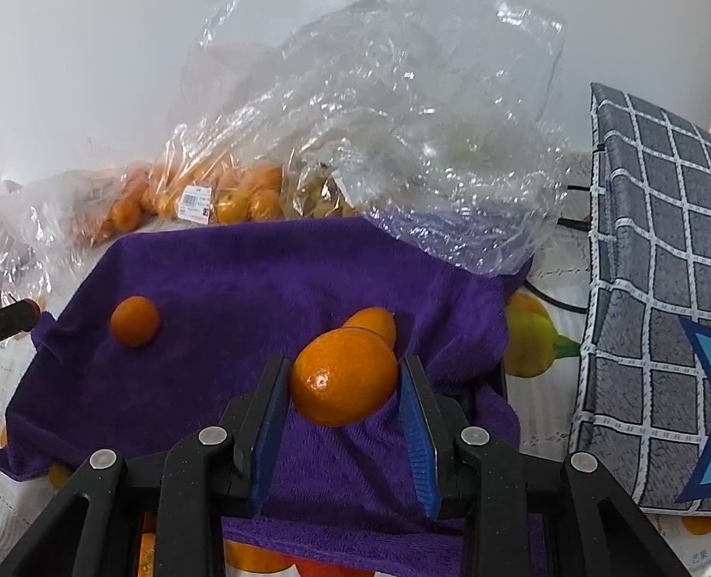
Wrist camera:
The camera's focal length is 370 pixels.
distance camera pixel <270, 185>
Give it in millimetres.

Around 343 mm.

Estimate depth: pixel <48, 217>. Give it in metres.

Somewhere near 0.299 m.

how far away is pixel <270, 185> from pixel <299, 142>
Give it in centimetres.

About 5.0 cm.

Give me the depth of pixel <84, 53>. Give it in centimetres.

Depth: 31.0 cm.

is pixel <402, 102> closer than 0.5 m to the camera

Yes

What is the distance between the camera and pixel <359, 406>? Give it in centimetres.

It's 10.7 cm away.

